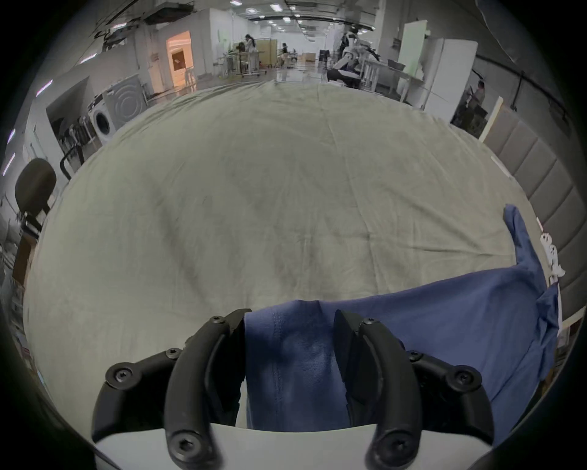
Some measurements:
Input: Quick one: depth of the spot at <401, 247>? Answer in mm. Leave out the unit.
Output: 128
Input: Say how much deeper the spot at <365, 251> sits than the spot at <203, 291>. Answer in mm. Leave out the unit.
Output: 22
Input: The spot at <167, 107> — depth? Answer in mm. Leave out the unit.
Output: 398
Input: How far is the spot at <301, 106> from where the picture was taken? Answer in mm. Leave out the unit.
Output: 298
